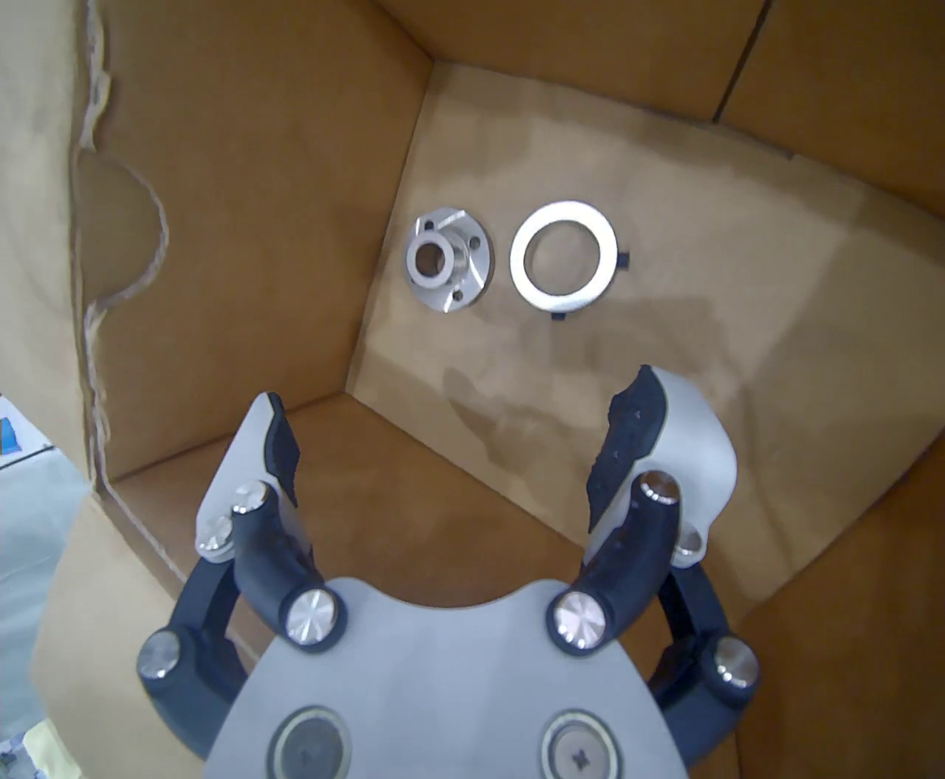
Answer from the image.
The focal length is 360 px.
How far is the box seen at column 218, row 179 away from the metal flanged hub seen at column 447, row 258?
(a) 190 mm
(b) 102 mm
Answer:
(b) 102 mm
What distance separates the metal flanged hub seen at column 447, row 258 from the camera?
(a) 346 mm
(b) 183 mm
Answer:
(b) 183 mm
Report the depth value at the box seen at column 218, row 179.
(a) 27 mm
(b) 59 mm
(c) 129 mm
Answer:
(c) 129 mm
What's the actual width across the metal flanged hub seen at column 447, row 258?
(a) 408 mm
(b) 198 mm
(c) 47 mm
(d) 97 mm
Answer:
(c) 47 mm
